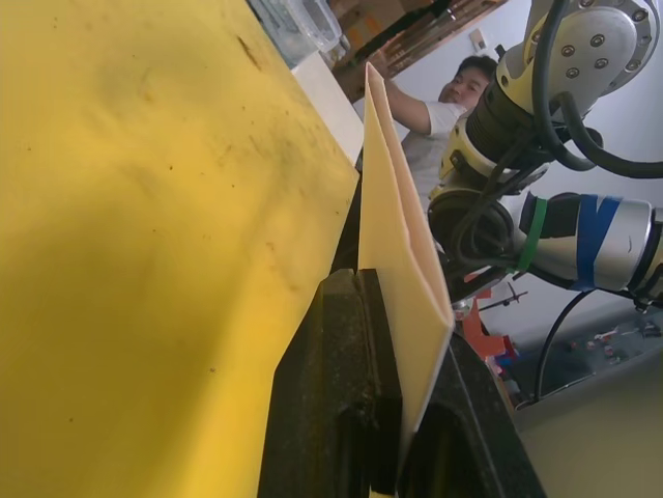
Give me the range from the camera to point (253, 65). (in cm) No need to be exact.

35

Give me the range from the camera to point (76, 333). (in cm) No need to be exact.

13

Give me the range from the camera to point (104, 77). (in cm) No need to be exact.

19

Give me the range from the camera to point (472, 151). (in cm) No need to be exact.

28

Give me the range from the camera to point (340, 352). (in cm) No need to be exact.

6

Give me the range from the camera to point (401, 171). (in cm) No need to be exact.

7

